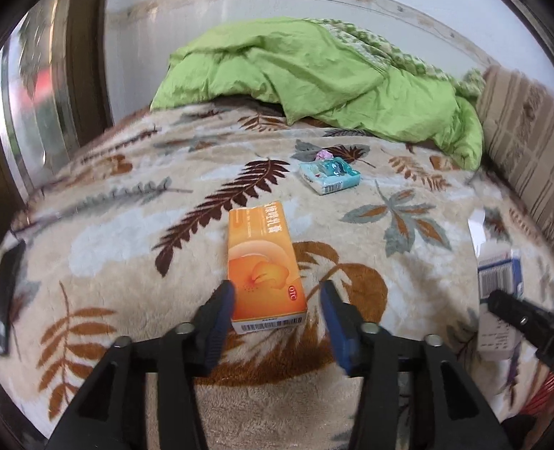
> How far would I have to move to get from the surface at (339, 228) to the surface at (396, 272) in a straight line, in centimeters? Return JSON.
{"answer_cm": 7.6}
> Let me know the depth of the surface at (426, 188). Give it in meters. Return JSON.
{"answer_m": 0.323}
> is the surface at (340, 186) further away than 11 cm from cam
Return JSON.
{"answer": true}
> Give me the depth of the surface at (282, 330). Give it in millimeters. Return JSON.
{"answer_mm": 135}
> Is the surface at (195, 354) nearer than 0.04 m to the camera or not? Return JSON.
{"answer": false}
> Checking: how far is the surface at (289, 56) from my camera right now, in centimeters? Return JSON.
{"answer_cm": 43.1}
